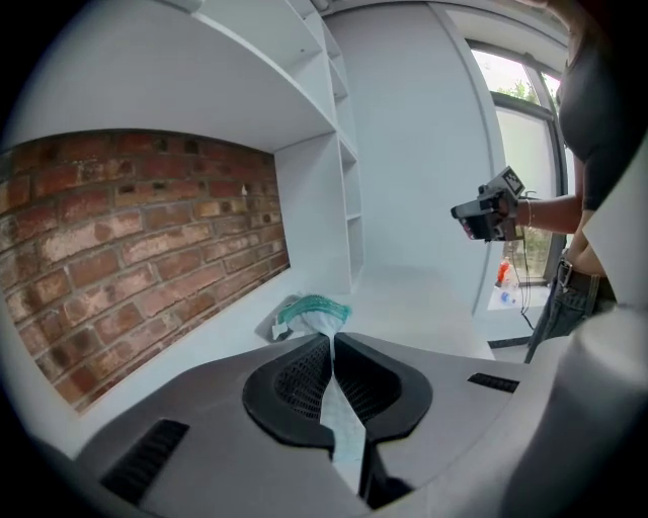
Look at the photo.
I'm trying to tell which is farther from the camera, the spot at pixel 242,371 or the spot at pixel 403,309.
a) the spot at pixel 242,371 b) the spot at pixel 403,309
b
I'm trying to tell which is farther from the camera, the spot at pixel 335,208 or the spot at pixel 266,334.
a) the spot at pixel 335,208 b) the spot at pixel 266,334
a
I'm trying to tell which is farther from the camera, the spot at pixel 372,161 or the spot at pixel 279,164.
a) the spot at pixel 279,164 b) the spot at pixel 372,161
b
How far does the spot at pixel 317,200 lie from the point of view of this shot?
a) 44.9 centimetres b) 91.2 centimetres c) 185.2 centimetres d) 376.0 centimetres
a
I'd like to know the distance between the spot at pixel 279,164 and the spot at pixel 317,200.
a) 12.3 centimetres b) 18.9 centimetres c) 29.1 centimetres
b
